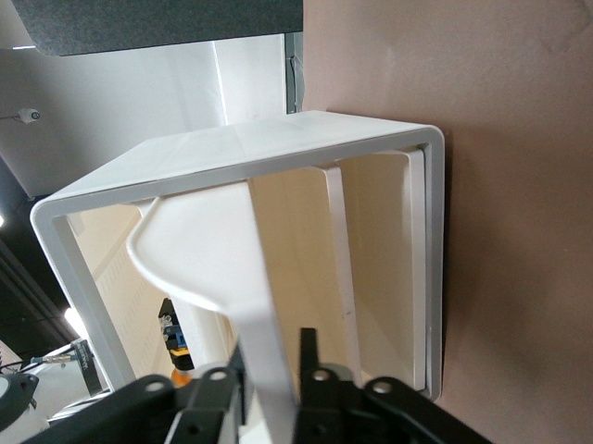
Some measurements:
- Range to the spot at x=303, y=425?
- about 0.090m
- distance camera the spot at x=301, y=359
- about 0.134m
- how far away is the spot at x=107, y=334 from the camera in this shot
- about 0.275m
